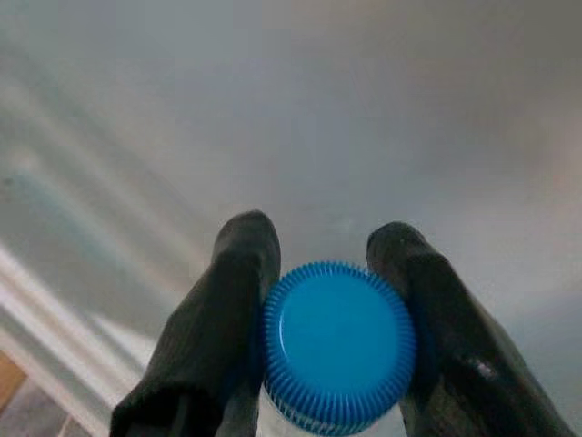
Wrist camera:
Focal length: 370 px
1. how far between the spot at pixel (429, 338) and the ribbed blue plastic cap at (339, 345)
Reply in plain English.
Approximately 1.5 cm.
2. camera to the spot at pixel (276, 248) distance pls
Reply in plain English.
9.2 cm from the camera.
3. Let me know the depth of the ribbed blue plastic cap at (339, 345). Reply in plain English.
6.5 cm or so.
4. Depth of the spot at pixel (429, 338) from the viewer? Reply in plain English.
Approximately 6.1 cm.
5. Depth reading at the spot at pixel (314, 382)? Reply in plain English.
I'd say 6.2 cm.
